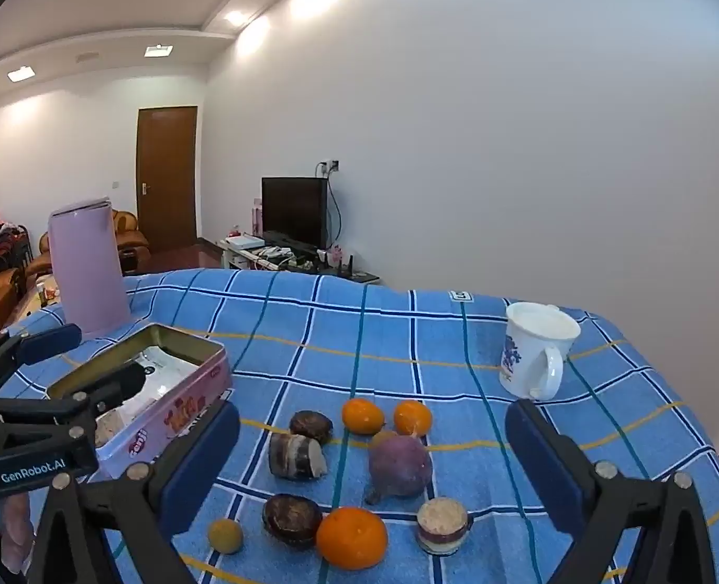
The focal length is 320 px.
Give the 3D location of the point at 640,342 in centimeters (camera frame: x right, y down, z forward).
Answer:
(109.7, 17.7, 88.4)

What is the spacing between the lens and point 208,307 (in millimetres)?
488

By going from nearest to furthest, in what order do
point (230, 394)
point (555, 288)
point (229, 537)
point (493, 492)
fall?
1. point (229, 537)
2. point (493, 492)
3. point (230, 394)
4. point (555, 288)

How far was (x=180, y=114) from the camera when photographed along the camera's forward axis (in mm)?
3493

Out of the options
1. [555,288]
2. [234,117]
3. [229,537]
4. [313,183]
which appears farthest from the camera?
[234,117]

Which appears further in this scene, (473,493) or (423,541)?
(473,493)

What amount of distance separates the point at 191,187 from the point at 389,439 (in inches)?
187.26

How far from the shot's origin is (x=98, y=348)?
1.205 ft

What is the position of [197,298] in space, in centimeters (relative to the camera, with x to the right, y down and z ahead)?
(-27.5, 0.8, 49.8)

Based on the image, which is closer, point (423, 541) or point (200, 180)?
point (423, 541)

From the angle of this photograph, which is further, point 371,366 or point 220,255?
point 220,255

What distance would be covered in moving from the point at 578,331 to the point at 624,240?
3.161 ft

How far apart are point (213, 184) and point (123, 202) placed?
4.475ft

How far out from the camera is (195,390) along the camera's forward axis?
28.8 cm

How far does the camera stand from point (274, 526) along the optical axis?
0.17m

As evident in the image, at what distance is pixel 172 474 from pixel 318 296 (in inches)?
17.18

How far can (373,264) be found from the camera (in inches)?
73.62

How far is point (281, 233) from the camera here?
89.88 inches

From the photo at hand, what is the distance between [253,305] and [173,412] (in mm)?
254

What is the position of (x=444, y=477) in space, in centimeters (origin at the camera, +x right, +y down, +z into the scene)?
(7.2, 15.8, 23.5)

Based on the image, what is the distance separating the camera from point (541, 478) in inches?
2.82

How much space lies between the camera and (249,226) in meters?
2.96

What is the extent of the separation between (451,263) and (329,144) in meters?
1.14
